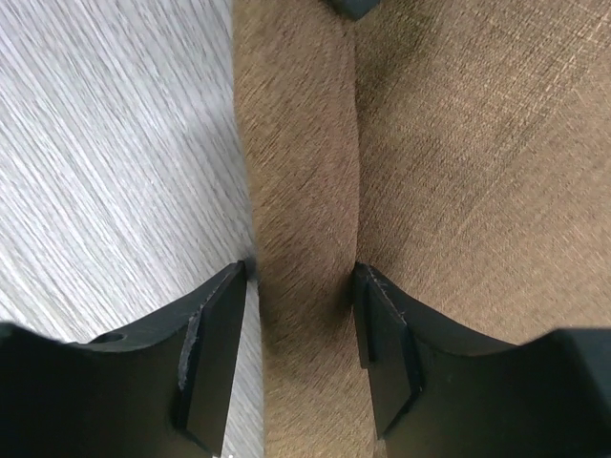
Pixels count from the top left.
<question>Compare the depth of the spot at pixel x=264, y=72 and the spot at pixel x=253, y=398; which is closer to the camera?</question>
<answer>spot at pixel x=264, y=72</answer>
<question>Estimate how far from the lens the spot at pixel x=353, y=27 is. I need it in inches.</question>
<answer>4.9</answer>
<question>Now find how far the spot at pixel x=253, y=398 is from the spot at pixel x=441, y=164. I need it in inches.</question>
<answer>5.2</answer>
<question>Who's closer to the camera, the spot at pixel x=342, y=391 or the spot at pixel x=441, y=164?</question>
<answer>spot at pixel x=441, y=164</answer>
<question>Quick one: how much further out is the spot at pixel x=596, y=210 than the spot at pixel x=158, y=93 in inches?</question>
<answer>1.1</answer>
